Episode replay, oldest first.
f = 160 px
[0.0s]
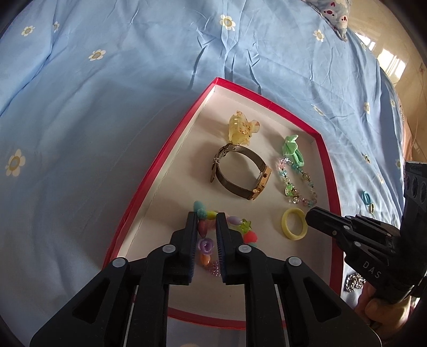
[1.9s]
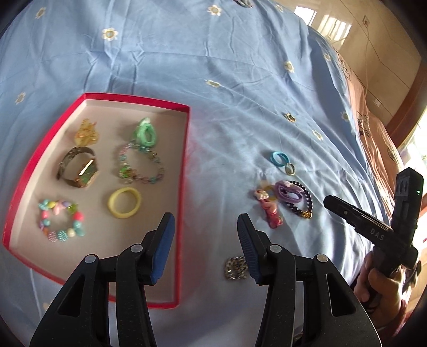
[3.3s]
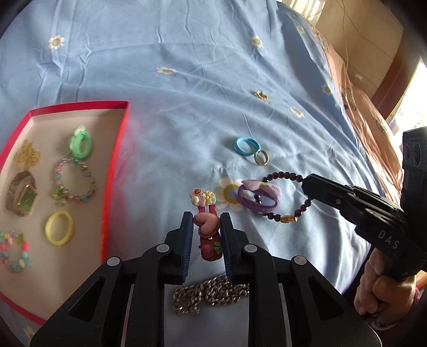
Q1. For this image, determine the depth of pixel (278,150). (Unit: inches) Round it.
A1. 10

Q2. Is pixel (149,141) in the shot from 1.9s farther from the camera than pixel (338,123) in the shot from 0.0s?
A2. no

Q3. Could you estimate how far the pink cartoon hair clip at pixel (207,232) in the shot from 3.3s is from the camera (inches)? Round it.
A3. 4

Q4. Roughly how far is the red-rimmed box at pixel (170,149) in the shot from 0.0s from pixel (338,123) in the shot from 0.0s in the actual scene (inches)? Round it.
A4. 19

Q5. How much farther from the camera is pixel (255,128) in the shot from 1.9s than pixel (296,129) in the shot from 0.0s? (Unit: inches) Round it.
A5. 2

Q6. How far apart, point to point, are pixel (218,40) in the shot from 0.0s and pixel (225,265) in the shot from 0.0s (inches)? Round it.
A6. 17

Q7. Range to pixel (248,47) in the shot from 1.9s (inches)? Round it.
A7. 16

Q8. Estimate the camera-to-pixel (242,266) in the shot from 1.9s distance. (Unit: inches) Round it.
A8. 6

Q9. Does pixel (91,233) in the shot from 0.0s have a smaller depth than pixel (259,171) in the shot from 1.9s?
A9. yes

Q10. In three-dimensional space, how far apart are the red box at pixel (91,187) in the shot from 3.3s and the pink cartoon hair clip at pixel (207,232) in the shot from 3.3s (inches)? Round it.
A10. 5

